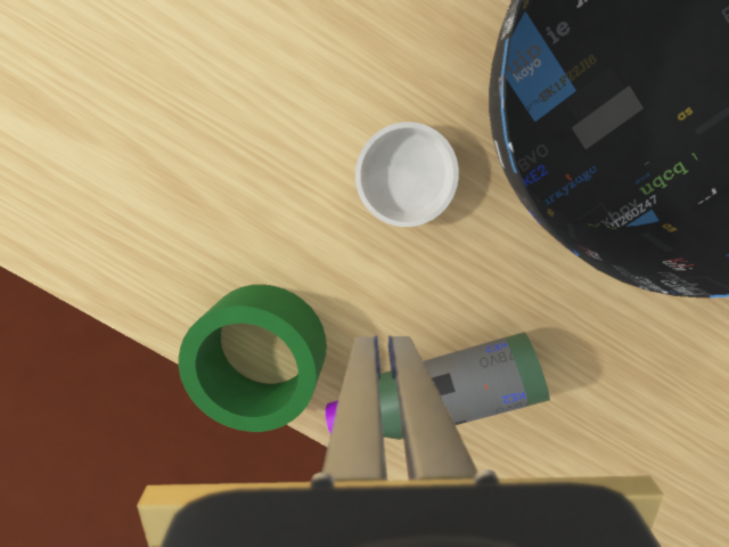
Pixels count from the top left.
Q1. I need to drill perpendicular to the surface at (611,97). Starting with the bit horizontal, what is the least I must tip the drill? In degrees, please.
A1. about 90°

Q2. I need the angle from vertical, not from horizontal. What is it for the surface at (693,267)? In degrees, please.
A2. about 6°

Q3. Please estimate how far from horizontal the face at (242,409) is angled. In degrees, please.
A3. about 89°

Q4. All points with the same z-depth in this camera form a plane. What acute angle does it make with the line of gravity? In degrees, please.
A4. about 72°

